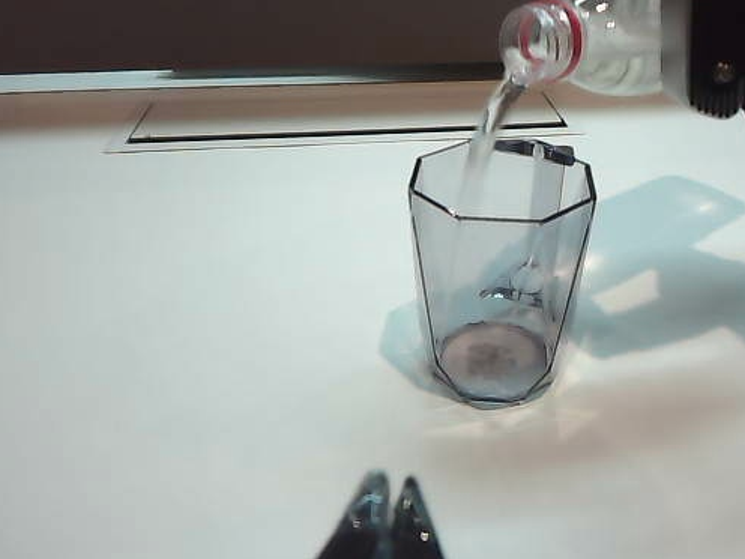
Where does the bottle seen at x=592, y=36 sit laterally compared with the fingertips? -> The left-right offset of the bottle seen at x=592, y=36 with respect to the end effector is 6.4 centimeters right.
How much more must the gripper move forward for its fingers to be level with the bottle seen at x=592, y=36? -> In the pointing direction, the distance still to close between the jaws and the bottle seen at x=592, y=36 is 23.3 centimeters.
